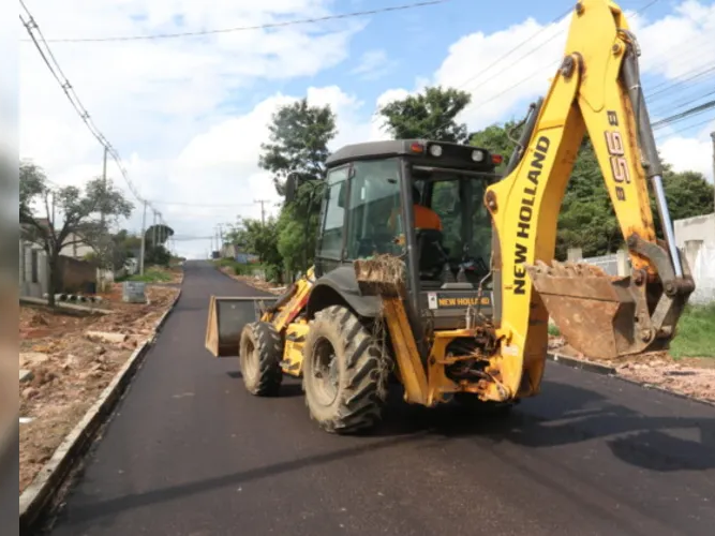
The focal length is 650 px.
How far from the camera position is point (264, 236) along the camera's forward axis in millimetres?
42479

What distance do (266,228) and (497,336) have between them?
38.4m

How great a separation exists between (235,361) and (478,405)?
20.4 ft

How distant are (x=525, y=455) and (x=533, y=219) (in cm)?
199

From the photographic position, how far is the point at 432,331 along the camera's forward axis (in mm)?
5763

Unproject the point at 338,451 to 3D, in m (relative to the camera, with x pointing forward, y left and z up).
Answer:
(5.74, 0.16, -1.60)

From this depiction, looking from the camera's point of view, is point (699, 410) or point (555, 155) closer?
point (555, 155)

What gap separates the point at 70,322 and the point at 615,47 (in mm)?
19936

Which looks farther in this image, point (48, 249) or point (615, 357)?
point (48, 249)

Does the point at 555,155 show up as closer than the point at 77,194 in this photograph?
Yes

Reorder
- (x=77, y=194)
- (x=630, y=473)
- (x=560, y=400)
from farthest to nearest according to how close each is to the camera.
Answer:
(x=77, y=194)
(x=560, y=400)
(x=630, y=473)

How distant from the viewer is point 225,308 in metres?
9.93

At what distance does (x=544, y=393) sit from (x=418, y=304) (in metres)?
3.01

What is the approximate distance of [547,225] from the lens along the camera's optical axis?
16.6ft

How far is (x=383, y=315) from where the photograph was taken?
5.90 m

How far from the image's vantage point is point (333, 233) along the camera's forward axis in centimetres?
722

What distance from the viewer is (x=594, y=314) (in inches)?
168

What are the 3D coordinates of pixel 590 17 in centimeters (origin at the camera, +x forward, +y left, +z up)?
(462, -169, 182)

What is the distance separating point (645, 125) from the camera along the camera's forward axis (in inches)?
167

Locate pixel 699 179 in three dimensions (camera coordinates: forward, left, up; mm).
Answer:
(34038, -18636, 4830)

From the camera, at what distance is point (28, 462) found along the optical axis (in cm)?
550

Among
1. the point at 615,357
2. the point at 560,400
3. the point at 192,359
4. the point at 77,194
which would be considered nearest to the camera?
the point at 615,357

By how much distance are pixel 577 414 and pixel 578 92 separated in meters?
3.62
